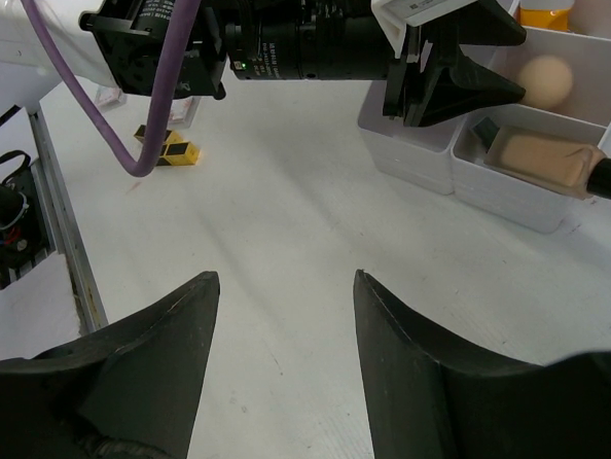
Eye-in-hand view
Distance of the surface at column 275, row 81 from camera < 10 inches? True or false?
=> False.
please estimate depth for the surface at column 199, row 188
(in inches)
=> 20.7 inches.
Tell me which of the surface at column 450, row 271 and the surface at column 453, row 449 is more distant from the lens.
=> The surface at column 450, row 271.
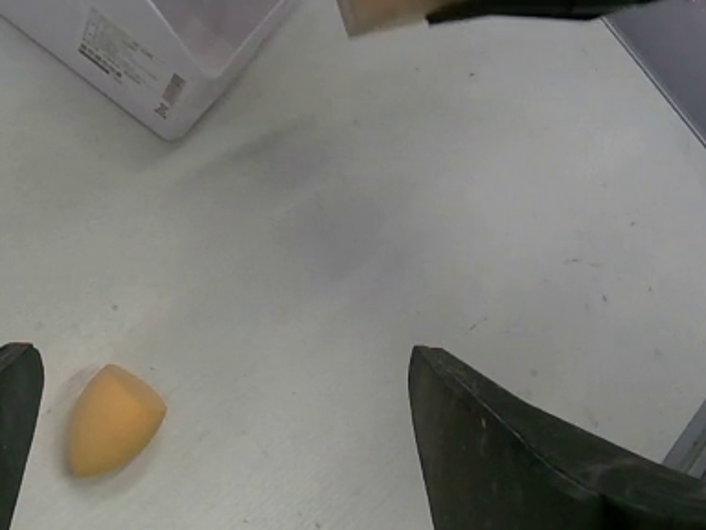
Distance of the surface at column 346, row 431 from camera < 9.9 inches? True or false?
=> False.
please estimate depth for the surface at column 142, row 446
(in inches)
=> 13.1 inches.
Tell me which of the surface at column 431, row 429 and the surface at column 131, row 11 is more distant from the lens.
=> The surface at column 131, row 11.
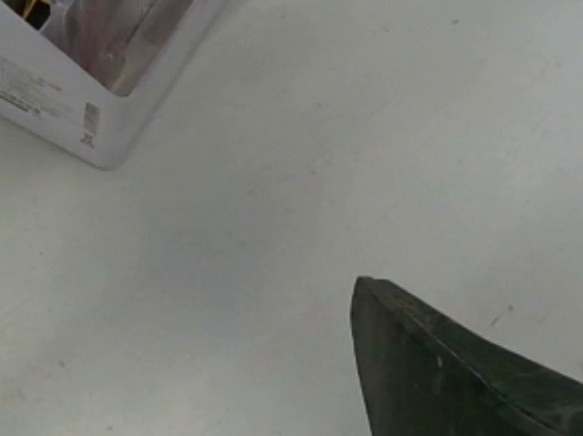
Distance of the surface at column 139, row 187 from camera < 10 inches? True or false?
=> False.
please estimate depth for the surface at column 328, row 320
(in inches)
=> 16.7 inches.
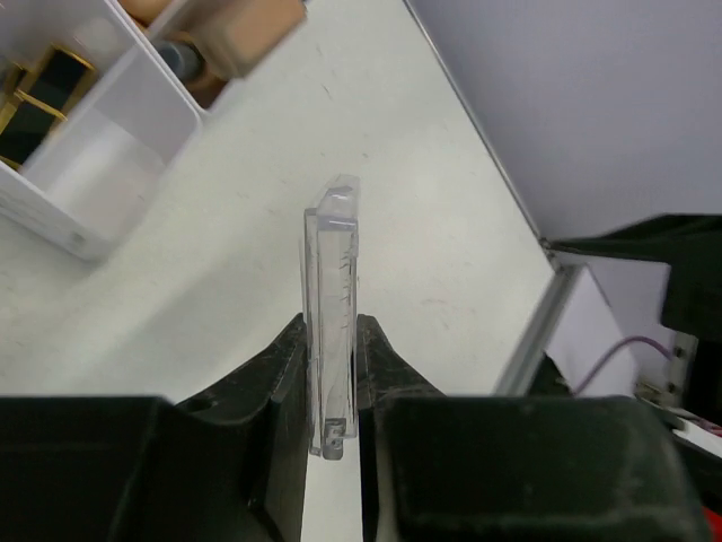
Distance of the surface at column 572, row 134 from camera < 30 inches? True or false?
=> True.
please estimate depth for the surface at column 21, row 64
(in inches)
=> 9.7 inches.
